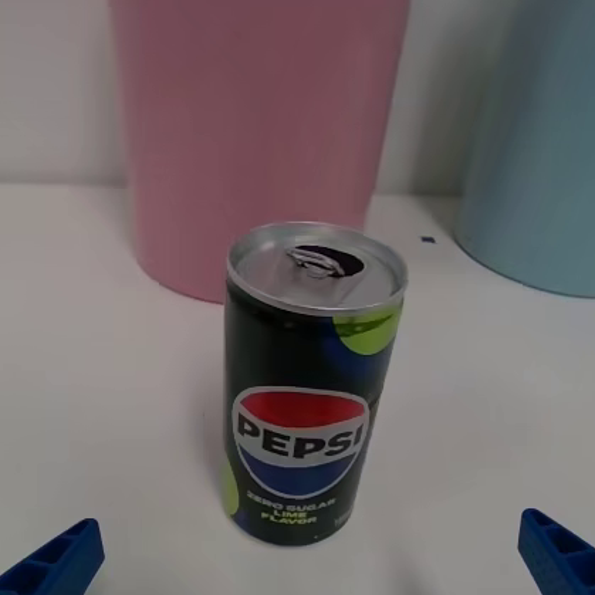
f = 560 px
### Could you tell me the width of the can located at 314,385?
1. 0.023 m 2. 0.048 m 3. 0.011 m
2

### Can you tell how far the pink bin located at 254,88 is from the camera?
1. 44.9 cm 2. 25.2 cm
2

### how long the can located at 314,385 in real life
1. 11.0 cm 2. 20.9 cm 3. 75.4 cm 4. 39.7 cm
1

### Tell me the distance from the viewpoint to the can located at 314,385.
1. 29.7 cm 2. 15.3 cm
2

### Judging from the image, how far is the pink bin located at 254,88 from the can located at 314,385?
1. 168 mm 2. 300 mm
1

